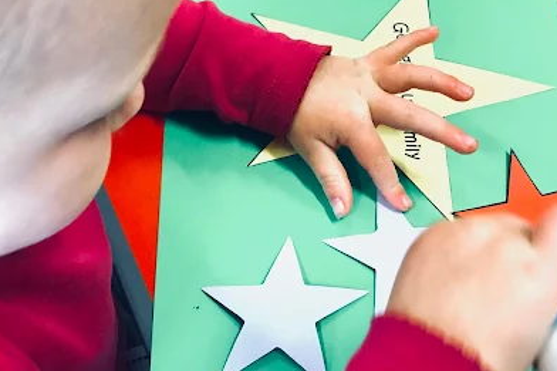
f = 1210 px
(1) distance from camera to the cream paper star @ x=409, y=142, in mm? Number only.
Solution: 670
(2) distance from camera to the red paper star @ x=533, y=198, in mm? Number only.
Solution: 650
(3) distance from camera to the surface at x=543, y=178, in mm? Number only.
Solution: 655
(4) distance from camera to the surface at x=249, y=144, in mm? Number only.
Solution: 678
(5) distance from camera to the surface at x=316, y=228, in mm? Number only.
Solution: 648
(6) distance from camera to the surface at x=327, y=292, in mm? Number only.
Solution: 628
